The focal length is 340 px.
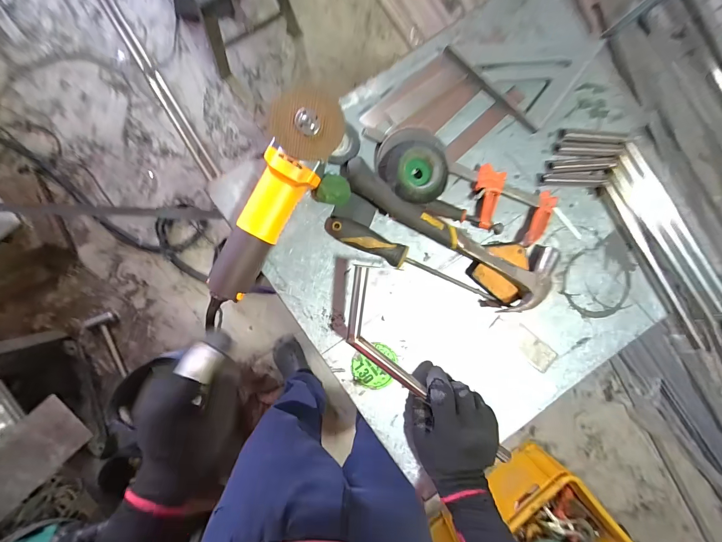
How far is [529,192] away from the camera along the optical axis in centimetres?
51.6

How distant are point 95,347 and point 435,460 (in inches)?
53.47

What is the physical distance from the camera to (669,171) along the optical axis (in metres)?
1.491

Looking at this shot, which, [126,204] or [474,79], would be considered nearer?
[474,79]

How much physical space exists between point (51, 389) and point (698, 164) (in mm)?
2782

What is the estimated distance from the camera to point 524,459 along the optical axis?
4.464ft

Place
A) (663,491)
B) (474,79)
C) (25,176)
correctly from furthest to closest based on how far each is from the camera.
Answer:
(663,491), (25,176), (474,79)

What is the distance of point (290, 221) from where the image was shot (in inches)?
19.09

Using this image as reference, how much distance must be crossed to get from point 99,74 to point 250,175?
130.2 centimetres

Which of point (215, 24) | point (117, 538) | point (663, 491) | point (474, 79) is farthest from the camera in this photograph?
point (663, 491)

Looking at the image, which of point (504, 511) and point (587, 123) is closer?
point (587, 123)

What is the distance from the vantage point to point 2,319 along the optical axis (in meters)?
1.262

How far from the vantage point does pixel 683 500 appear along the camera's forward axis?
1.552m

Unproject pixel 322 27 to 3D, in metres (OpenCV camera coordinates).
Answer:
(-0.156, -0.976, 1.370)

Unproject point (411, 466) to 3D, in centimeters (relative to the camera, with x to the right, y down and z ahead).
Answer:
(7.4, 28.8, 50.3)

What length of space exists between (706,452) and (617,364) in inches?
23.16

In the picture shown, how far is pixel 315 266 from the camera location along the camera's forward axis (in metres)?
0.489

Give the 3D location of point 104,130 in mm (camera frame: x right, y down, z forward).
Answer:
(-968, -531, 1289)

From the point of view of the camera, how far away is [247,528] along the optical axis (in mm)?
475

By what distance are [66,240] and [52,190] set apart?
187mm

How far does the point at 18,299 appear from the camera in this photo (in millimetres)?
1259

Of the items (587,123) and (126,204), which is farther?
(126,204)

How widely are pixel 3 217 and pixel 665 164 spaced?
2.532m
